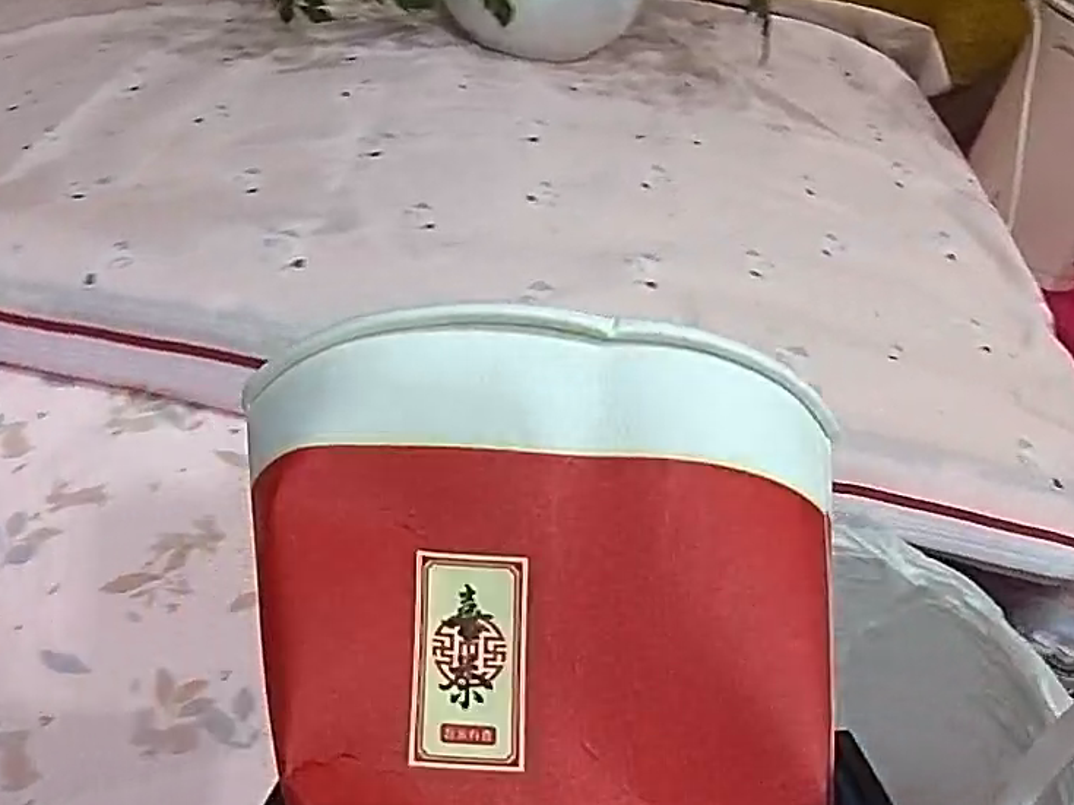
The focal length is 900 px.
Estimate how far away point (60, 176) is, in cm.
41.1
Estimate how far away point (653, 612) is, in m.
0.11
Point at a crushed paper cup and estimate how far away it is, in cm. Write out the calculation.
Location: (545, 545)
Edges: (263, 650), (832, 650)
Size in the image = 832 - 263 = 569 px
Real size ≈ 7.2 cm
Depth = focal length · real size / size in the image = 900 · 7.2 / 569 = 11.4 cm
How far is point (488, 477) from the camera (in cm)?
11.1
